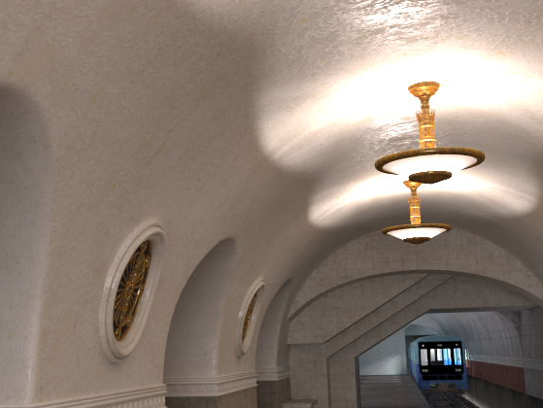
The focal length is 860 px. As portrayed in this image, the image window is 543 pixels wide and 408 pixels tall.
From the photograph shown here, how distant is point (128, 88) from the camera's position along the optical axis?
5289mm

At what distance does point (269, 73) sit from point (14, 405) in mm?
3155

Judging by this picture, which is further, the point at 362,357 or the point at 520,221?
the point at 362,357

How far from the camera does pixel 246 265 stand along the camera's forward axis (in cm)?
1161

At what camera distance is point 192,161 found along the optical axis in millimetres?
7180

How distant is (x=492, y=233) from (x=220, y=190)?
30.9 ft

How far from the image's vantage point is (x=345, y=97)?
326 inches

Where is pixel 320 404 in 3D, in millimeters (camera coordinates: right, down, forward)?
(1055, 4403, 19047)

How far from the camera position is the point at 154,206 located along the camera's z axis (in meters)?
7.02

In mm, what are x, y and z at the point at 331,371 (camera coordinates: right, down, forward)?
(1368, 3843, 19931)

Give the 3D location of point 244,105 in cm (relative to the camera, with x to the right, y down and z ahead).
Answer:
(-22, -81, 707)

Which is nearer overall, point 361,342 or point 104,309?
point 104,309

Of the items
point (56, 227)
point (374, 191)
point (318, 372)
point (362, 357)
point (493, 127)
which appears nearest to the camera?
point (56, 227)

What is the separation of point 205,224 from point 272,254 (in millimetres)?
4251

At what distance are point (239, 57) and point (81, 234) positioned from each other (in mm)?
1688

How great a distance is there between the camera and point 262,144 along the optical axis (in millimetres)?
8308

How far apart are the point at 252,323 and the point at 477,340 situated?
76.2 feet

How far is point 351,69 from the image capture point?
755cm

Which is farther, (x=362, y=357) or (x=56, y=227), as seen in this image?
(x=362, y=357)

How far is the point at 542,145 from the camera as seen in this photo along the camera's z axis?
9.90 meters

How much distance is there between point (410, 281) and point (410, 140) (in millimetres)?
8331

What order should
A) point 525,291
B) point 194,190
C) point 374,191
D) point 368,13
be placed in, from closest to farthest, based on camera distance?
point 368,13 → point 194,190 → point 374,191 → point 525,291

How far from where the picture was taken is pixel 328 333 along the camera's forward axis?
18.5 m
